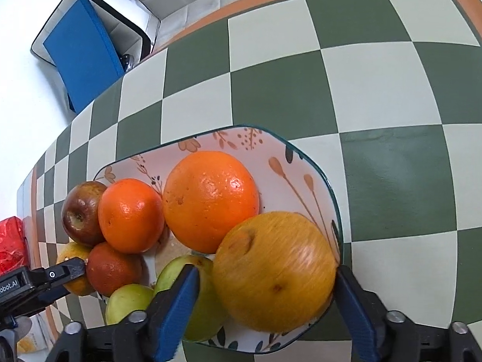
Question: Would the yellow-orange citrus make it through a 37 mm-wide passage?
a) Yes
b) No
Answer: b

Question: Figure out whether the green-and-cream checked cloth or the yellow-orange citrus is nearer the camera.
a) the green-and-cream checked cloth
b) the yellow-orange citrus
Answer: b

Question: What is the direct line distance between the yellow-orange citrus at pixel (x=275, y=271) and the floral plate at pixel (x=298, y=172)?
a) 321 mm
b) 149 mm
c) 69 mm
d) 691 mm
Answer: c

